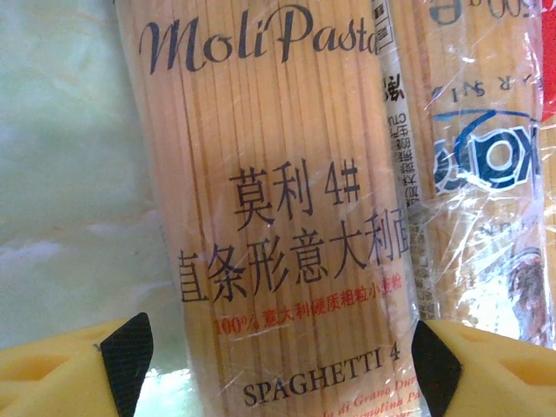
Question: Find the depth of the point at (380, 235). Roughly is fine.
Answer: 9 cm

Question: The point at (118, 298) and the point at (36, 374): which is further from the camera?
Answer: the point at (118, 298)

Question: So how far away from us is the point at (501, 60) in this picture? Roughly is fine.
Answer: 10 cm

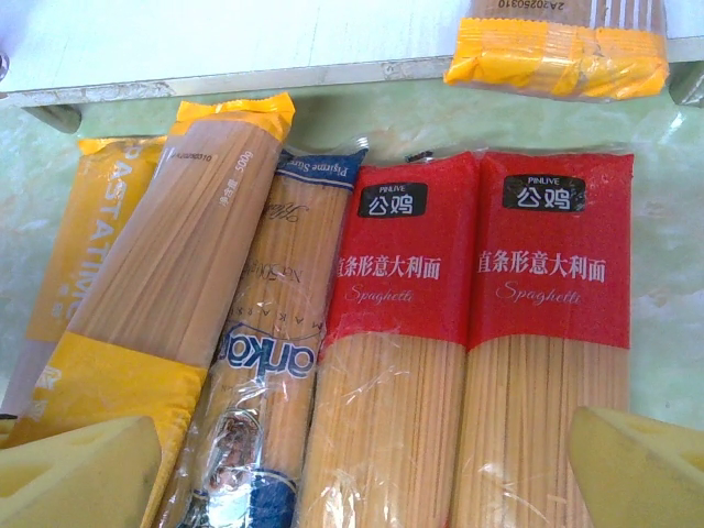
Question: Find the depth of the point at (433, 171). Roughly is fine.
Answer: 24 cm

Question: The point at (406, 472) and the point at (97, 278): which is further from the camera?
Answer: the point at (97, 278)

Question: So how far away from us is the point at (241, 289) in this picture? Roughly is fine.
Answer: 24 cm

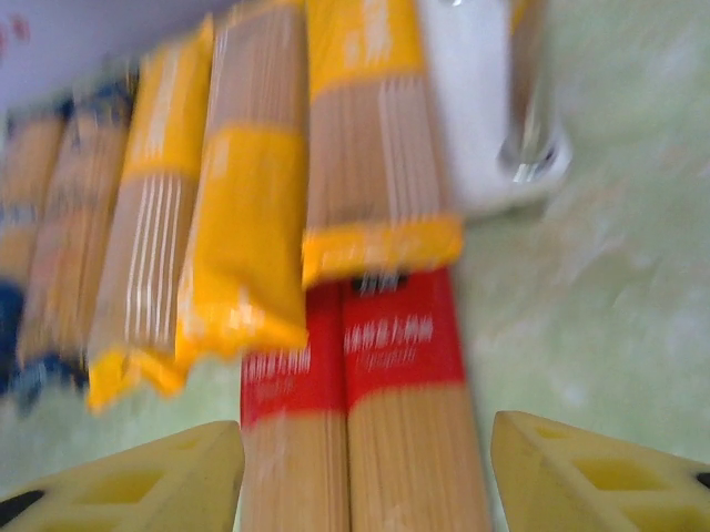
Question: Find the depth of the point at (536, 211). Roughly is fine.
Answer: 30 cm

Question: The point at (99, 220) and the point at (651, 372): which is further from the camera?
Answer: the point at (99, 220)

Question: So how far away from us is the point at (328, 440) in this picture? Roughly is fine.
Answer: 26 cm

